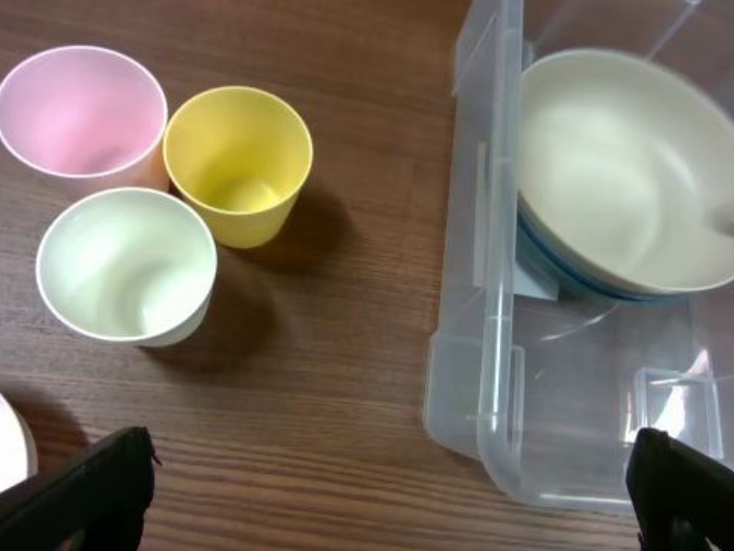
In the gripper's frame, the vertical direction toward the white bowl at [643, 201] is down.
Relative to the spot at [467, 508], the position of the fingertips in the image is higher.
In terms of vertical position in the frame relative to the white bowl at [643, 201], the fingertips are further down.
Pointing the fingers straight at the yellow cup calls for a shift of 97 millimeters left and 14 millimeters up.
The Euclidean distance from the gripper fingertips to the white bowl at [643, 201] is 362 millimeters.
